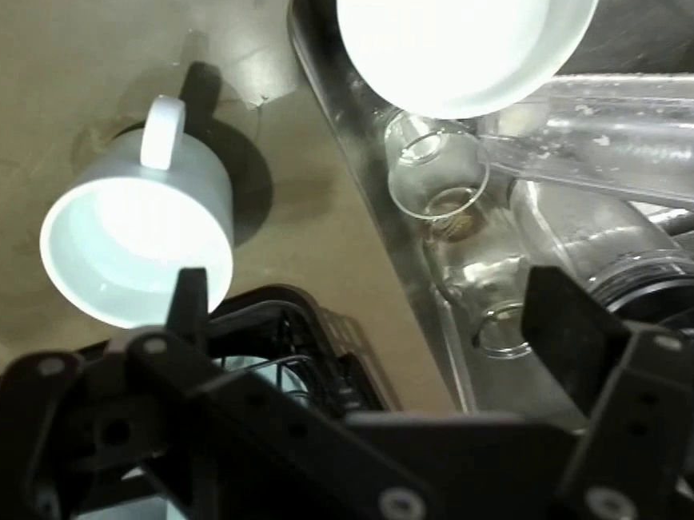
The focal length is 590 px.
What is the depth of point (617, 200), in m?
0.443
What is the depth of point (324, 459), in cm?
7.7
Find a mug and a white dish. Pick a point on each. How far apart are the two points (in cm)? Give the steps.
Mug: at (137, 225), depth: about 27.9 cm
White dish: at (464, 17), depth: about 37.8 cm
Difference across the image: about 23.3 cm
Depth difference = 37.8 - 27.9 = 9.9 cm
Straight-line distance = sqrt(difference across the image^2 + depth difference^2) = sqrt(23.3^2 + 9.9^2) = 25.3 cm
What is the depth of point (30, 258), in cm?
37.0
